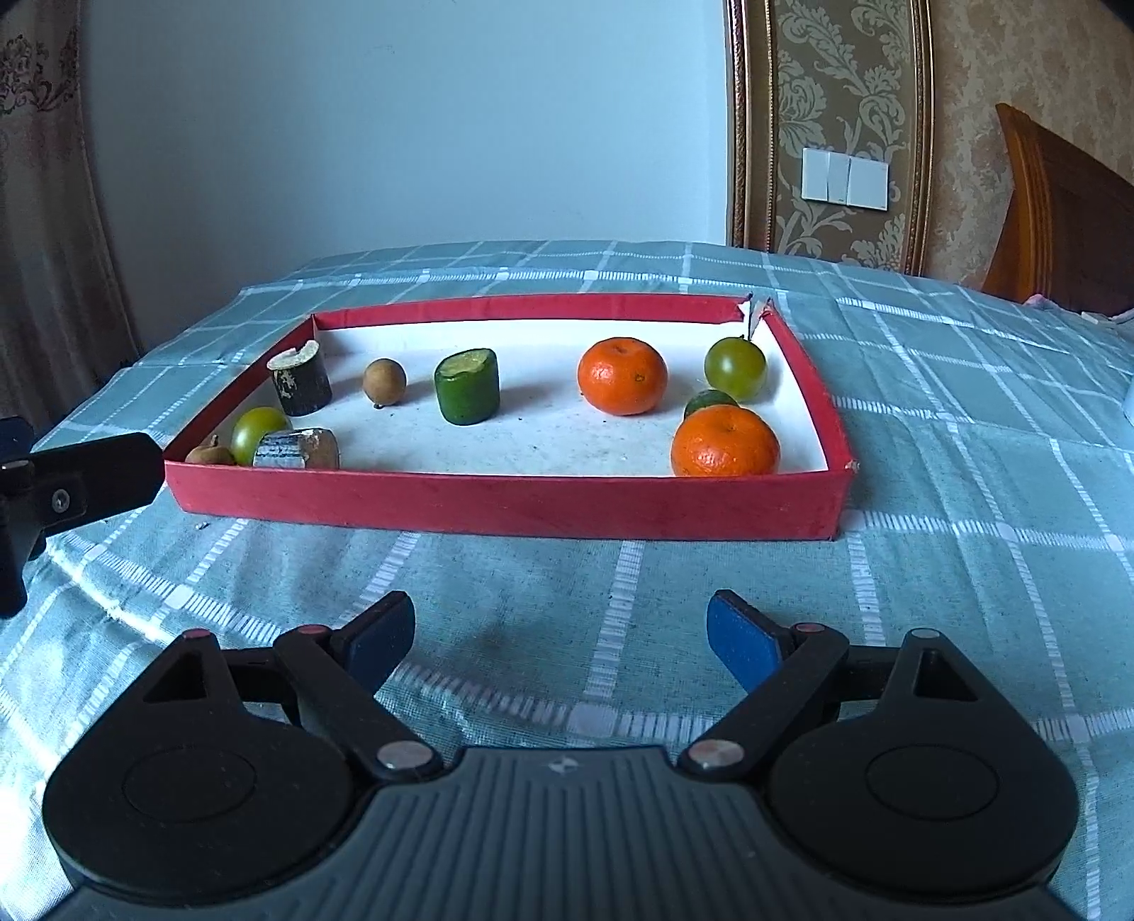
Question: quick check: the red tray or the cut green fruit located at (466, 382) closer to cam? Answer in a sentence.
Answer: Depth-wise, of the red tray and the cut green fruit located at (466, 382), the nearer is the cut green fruit.

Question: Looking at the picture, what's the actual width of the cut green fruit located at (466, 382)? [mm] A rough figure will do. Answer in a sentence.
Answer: A grasp on the cut green fruit located at (466, 382) requires a jaw opening of about 32 millimetres.

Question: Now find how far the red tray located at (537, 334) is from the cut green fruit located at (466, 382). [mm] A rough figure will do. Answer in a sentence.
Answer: Going straight from the cut green fruit located at (466, 382) to the red tray located at (537, 334) covers 102 millimetres.

